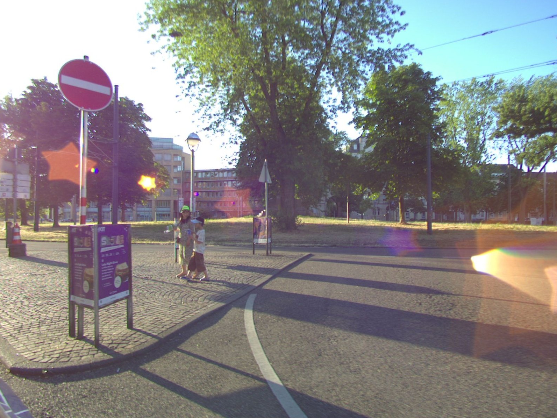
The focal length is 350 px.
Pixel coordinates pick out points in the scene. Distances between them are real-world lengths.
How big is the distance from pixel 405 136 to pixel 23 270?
26921 millimetres

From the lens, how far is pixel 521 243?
20533mm

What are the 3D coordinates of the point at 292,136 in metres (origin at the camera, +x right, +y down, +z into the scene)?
(0.87, -4.55, 22.72)

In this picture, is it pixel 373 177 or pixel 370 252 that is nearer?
pixel 370 252

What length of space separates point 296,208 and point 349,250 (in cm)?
971

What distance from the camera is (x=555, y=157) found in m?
33.3

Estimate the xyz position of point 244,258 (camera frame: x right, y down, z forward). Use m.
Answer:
(-1.08, 1.53, 11.16)

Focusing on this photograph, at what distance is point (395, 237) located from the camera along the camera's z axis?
73.3 ft

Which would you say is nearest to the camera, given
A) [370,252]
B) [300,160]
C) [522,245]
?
[370,252]

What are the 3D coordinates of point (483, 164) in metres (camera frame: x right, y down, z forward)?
(30.89, -6.53, 53.35)

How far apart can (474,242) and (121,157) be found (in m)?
26.5

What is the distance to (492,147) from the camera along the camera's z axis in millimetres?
56534

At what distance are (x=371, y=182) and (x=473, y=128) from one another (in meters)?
27.8

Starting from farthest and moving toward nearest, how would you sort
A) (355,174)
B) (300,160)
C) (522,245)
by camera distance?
(355,174), (300,160), (522,245)

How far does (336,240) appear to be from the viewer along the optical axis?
2115 cm

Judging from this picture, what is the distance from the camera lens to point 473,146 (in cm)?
5178

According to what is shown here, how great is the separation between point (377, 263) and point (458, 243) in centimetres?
1276

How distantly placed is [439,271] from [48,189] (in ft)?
131

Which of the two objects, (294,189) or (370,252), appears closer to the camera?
(370,252)

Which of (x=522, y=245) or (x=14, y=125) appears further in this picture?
(x=14, y=125)

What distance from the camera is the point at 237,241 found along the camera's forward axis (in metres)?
21.6

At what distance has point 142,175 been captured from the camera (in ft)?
115

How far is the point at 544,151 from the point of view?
33818mm
